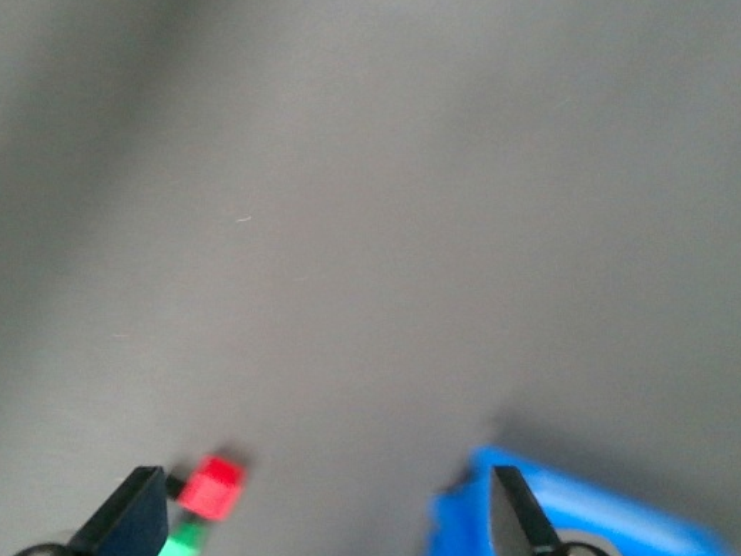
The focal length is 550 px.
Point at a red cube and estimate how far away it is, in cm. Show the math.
Pixel: (211, 492)
Endpoints: (199, 514), (226, 461)
Apparent size = sqrt((226 - 199)**2 + (514 - 461)**2) = 59 px
Physical size ~ 5.0 cm
Depth = focal length * physical size / apparent size = 550 * 5.0 / 59 = 46.6 cm
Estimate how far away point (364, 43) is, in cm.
45.4
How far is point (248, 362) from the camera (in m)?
0.492
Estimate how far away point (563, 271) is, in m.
0.503
